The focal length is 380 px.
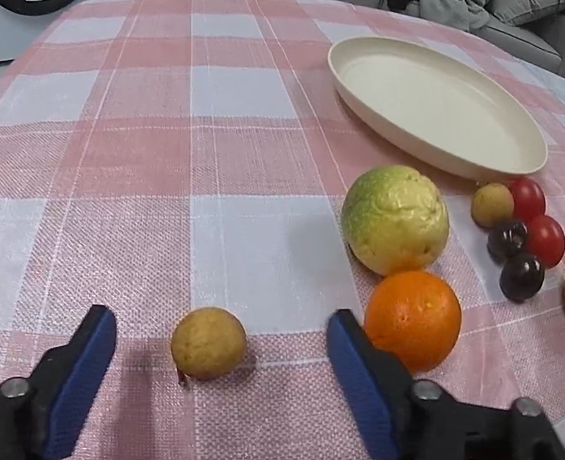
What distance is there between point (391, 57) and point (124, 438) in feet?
1.19

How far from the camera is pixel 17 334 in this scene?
12.0cm

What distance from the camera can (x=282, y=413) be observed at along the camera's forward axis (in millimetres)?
126

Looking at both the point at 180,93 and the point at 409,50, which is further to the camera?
the point at 409,50

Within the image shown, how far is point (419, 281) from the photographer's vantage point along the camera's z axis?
0.449 feet

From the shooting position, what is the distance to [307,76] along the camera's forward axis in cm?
29.7

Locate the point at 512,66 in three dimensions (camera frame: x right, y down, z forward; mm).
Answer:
(370, -241, 469)

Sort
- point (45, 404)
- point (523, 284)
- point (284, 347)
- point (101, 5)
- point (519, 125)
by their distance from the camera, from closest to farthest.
1. point (45, 404)
2. point (284, 347)
3. point (523, 284)
4. point (519, 125)
5. point (101, 5)

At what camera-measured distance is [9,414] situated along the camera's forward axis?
5.5 cm

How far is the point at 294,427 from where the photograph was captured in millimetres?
123

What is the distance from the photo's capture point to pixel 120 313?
0.14 m

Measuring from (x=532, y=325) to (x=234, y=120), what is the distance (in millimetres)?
220

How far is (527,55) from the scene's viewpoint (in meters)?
1.20

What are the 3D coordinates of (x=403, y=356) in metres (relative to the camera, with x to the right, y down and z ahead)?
(0.045, 0.045, 0.127)

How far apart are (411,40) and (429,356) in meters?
0.43

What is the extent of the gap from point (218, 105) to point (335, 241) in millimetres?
130

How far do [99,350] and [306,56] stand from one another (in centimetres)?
31.0

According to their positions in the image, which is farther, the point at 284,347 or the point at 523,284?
the point at 523,284

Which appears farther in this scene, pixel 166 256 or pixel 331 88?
pixel 331 88

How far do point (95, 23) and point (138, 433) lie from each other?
0.40 metres

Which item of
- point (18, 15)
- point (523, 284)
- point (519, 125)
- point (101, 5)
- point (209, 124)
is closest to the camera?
point (523, 284)

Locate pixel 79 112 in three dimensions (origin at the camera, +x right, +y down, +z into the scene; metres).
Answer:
(-0.135, -0.080, 0.220)

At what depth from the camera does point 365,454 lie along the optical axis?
0.12m
